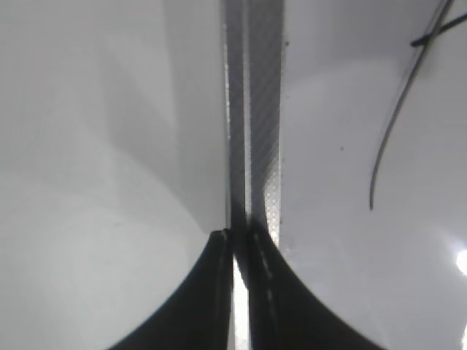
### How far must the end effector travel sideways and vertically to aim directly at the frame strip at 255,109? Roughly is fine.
Just 0 cm right and 6 cm up.

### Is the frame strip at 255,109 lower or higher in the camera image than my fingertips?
In the camera image, the frame strip at 255,109 appears higher than the fingertips.

